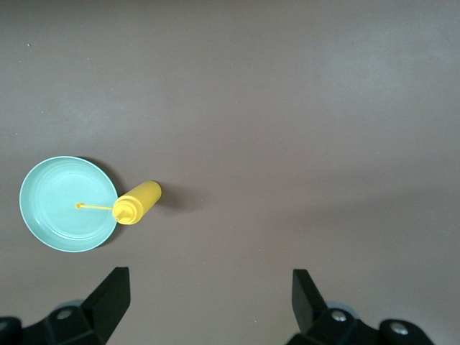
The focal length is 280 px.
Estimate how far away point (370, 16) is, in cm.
51.9
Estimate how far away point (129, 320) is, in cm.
61.6
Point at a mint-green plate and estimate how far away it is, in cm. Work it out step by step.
Pixel: (60, 182)
Edges: (68, 156), (68, 251)
Size in pixels = 251 - 156 = 95 px
True size: about 19.6 cm
Depth = focal length * true size / size in pixels = 280 * 19.6 / 95 = 57.8 cm
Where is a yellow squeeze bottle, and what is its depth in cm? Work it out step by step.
Pixel: (133, 204)
Edges: (127, 193), (146, 211)
Size in pixels = sqrt((146 - 127)^2 + (211 - 193)^2) = 26 px
True size: about 4.2 cm
Depth = focal length * true size / size in pixels = 280 * 4.2 / 26 = 45.2 cm
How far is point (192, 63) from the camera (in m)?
0.531
